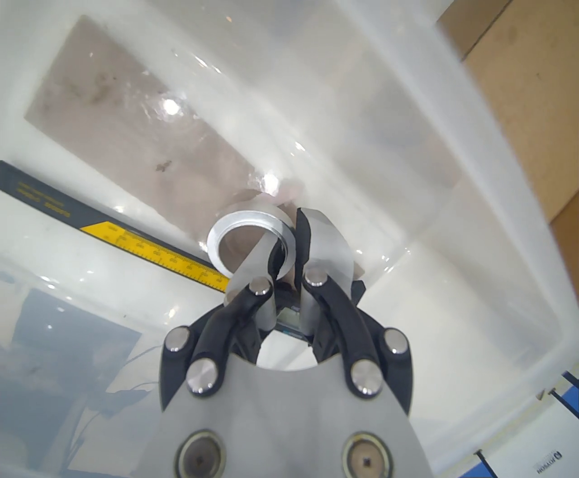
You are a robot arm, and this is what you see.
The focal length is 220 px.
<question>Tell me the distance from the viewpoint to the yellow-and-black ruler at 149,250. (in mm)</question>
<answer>123 millimetres.</answer>
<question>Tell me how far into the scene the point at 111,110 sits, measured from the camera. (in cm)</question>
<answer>9.9 centimetres.</answer>
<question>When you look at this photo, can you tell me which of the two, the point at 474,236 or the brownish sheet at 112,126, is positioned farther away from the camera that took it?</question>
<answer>The point at 474,236.</answer>
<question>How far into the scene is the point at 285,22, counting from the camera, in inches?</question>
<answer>3.8 inches.</answer>
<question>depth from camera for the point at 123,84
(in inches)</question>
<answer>3.8 inches.</answer>
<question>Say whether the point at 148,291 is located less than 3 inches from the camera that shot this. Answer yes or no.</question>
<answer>No.</answer>
